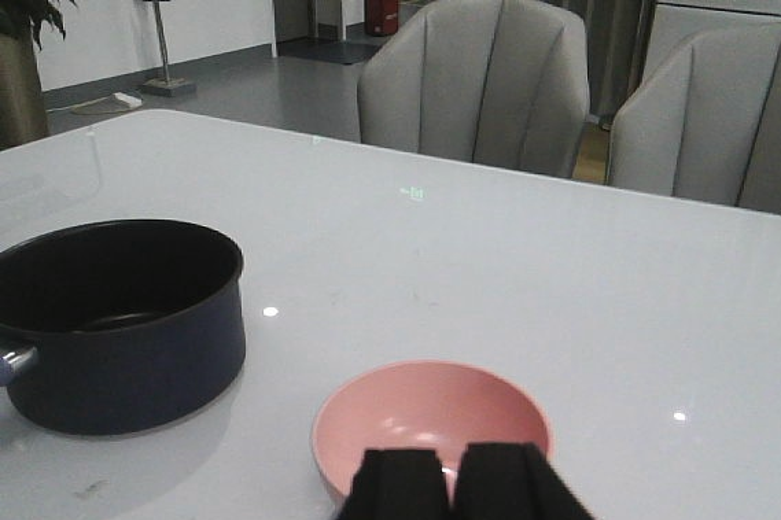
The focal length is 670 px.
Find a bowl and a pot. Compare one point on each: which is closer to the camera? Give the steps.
Bowl: pixel (441, 405), depth ≈ 44.1 cm
Pot: pixel (124, 308), depth ≈ 55.8 cm
Comparison: 44.1 < 55.8
Answer: bowl
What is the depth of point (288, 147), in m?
0.990
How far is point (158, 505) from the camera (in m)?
0.399
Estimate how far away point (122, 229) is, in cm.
53.3
